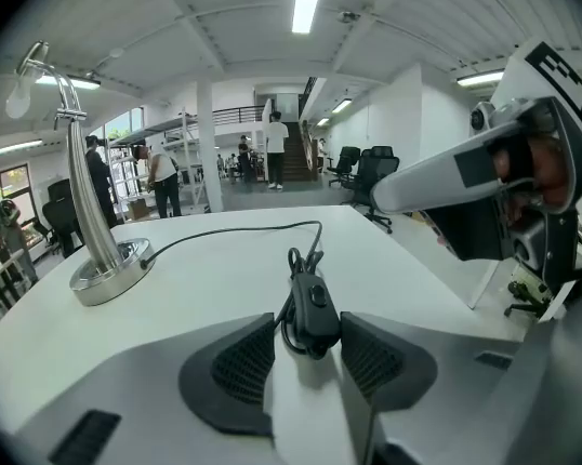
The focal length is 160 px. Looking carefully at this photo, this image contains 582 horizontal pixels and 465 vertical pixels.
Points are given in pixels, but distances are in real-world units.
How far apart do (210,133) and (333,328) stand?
131.65 inches

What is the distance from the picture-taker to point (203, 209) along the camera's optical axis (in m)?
2.573

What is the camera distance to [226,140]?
14.359 ft

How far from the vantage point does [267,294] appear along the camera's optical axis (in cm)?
16.4

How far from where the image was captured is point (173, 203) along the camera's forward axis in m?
2.241

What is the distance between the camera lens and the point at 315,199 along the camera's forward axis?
3.319 meters

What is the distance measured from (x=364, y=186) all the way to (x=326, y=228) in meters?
2.299

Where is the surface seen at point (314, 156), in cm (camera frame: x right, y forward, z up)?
(61.4, 425.5, 211.8)

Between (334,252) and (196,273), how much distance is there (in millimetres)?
192

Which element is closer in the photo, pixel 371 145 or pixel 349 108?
pixel 371 145

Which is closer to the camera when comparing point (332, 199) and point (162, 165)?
point (162, 165)

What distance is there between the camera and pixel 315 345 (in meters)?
0.081

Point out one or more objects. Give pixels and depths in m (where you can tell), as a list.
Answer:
- thin black power cord (232,229)
- black inline rocker switch (314,304): 0.097 m

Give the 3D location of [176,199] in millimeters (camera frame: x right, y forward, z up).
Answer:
(-1745, 2245, 503)

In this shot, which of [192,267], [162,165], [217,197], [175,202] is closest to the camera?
[192,267]

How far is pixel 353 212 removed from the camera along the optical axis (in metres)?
0.383

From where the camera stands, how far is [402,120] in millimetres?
2163

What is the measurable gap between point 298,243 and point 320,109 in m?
4.984
